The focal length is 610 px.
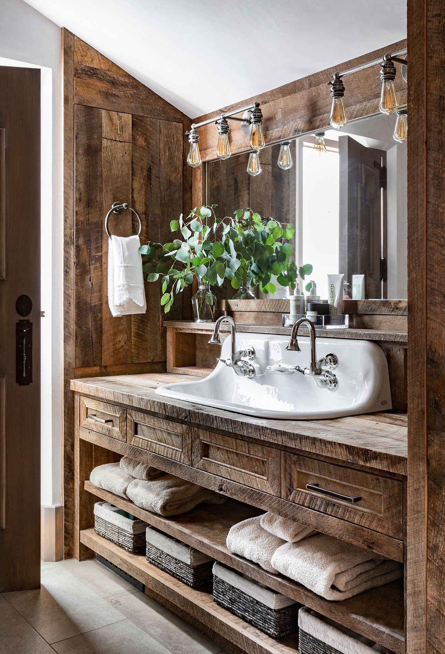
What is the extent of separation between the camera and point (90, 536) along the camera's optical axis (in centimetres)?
243

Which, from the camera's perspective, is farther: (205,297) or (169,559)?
(205,297)

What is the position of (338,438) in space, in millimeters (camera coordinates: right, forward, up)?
(251, 1327, -241)

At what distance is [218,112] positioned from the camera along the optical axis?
8.39 feet

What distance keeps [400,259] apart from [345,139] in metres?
0.46

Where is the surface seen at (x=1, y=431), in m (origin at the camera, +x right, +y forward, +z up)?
(-0.81, 2.26, -0.39)

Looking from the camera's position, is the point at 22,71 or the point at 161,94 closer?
the point at 22,71

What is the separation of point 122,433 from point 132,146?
122 centimetres

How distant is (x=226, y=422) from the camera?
5.19 feet

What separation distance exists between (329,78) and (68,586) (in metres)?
2.02

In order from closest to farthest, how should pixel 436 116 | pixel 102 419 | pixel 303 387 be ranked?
pixel 436 116 → pixel 303 387 → pixel 102 419

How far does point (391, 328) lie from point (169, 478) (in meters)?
0.91

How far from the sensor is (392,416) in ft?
5.37

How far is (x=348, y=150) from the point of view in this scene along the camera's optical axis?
1.99m

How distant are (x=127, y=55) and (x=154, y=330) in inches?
44.5

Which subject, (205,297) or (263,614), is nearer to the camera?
(263,614)

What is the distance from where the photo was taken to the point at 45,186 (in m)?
2.50

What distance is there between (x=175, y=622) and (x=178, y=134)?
1.95m

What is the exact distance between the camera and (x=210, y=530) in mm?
1895

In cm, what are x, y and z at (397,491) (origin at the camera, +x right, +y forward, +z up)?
(34, 119, -32)

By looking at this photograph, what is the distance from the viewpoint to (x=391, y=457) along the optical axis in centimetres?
119

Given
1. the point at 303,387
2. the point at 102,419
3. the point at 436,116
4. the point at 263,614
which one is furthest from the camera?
the point at 102,419

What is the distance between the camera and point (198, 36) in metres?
2.17
